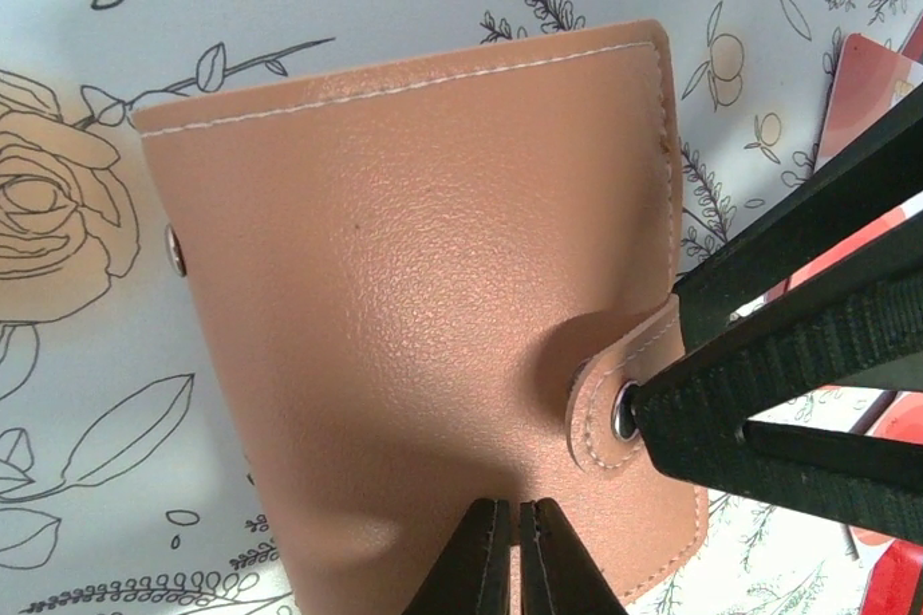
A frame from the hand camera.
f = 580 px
Q1. how far left right up down to get on the tan cover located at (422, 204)
1. left 0.5 inches; up 2.1 inches 2. left 0.5 inches; down 2.1 inches
A1. 1

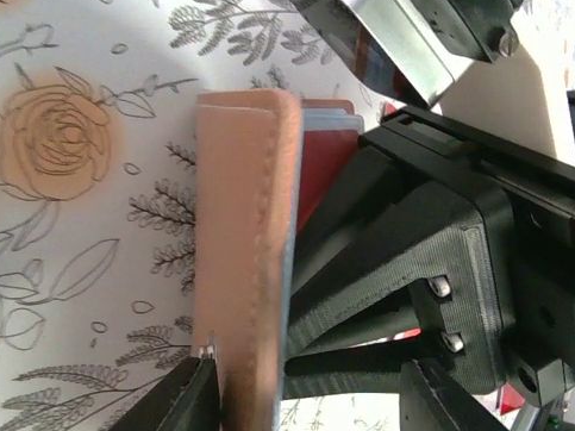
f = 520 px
Q2. how far left right up down to get on the card holder located at (267, 172)
1. left 0.3 inches; down 1.5 inches 2. left 0.3 inches; up 1.5 inches
A2. 2

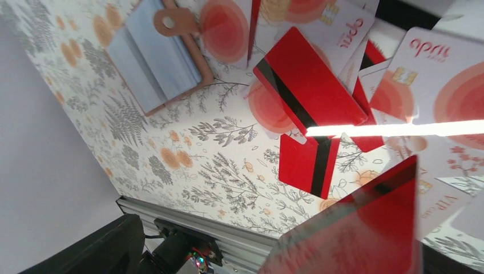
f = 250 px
Q3. how far left right up down to get on the white VIP card located at (335, 32)
1. right 2.2 inches; up 2.6 inches 2. right 2.2 inches; down 2.6 inches 3. left 2.2 inches; up 2.6 inches 4. left 2.2 inches; down 2.6 inches
A3. 1

